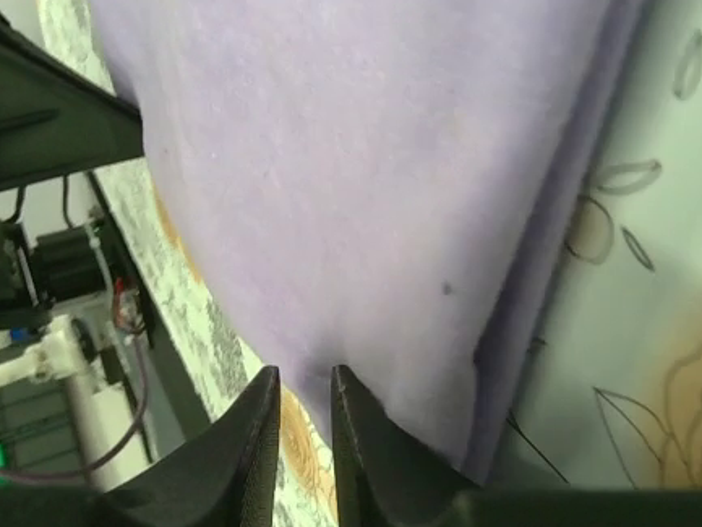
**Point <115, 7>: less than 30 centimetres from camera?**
Yep

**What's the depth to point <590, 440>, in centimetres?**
About 9 centimetres

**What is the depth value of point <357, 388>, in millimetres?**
About 123 millimetres

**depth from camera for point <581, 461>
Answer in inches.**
About 3 inches

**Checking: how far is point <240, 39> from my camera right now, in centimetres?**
About 13 centimetres

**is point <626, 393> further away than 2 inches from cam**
Yep

